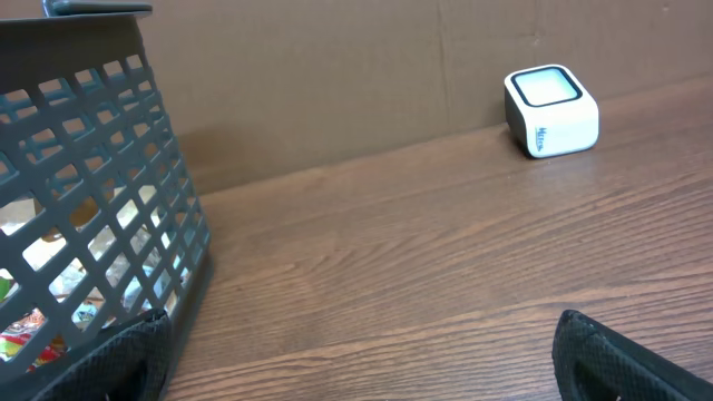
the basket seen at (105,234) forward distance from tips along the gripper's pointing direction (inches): 5.8
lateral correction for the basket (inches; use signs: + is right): -7.1
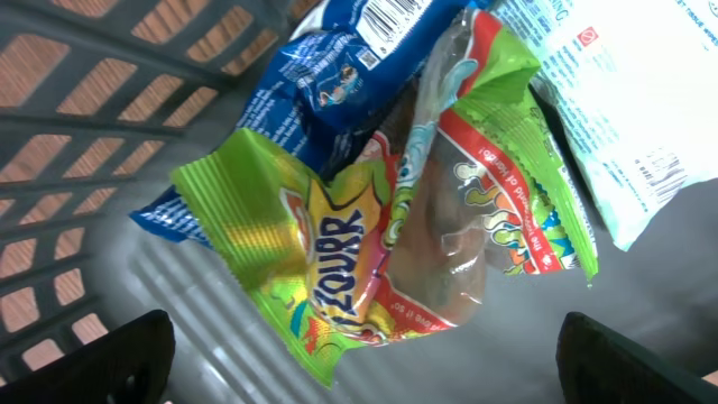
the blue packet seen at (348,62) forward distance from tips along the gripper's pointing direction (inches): 2.9
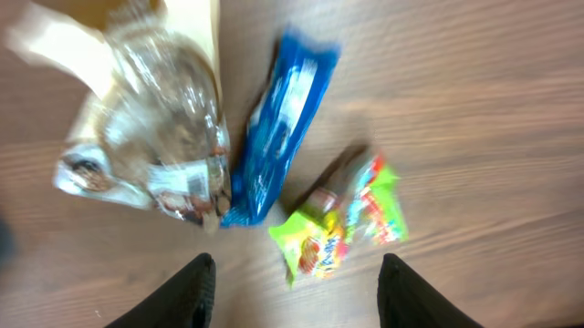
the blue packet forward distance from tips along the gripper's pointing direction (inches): 6.5
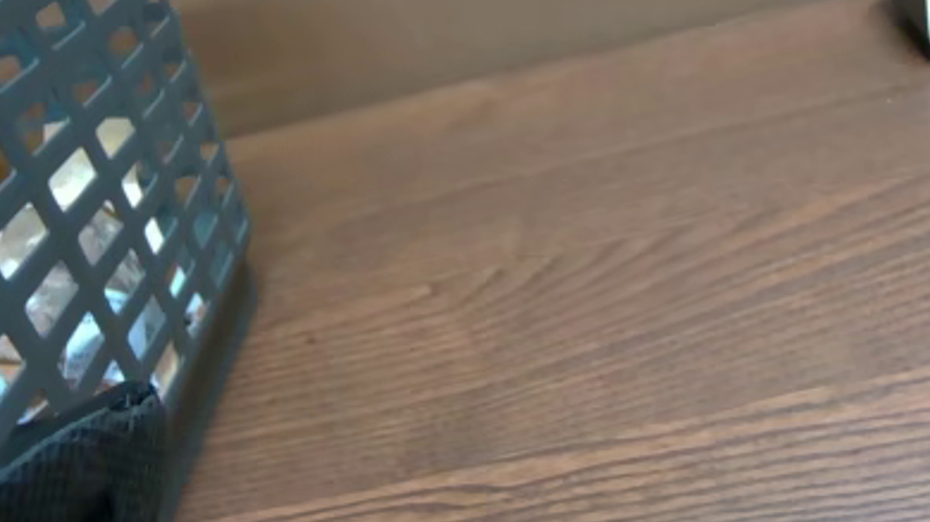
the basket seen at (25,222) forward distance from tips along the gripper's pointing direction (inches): 5.8
